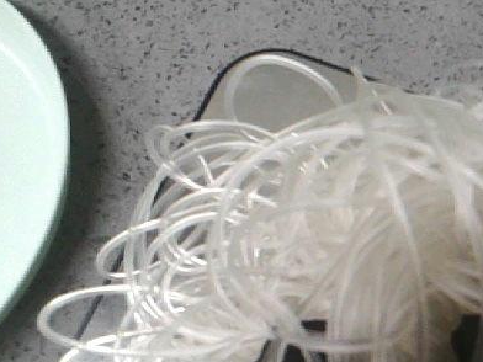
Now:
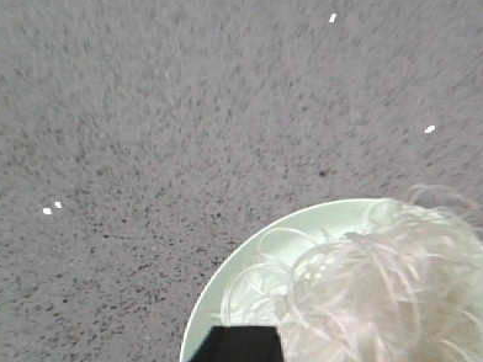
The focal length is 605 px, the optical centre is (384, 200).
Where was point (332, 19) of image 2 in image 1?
out of view
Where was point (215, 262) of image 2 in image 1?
out of view
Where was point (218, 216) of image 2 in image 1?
out of view
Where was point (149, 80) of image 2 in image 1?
out of view
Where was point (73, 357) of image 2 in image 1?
out of view
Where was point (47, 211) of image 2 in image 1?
out of view
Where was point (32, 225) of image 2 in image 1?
out of view
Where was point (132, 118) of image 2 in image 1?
out of view
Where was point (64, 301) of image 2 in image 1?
out of view
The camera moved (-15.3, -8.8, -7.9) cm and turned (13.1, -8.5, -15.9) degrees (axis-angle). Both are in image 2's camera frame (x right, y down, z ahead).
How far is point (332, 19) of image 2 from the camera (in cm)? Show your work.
In image 1: out of view, so can't triangulate
Estimated depth: about 47.5 cm
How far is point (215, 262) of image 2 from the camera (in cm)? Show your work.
In image 1: out of view, so can't triangulate
Estimated depth: about 35.7 cm
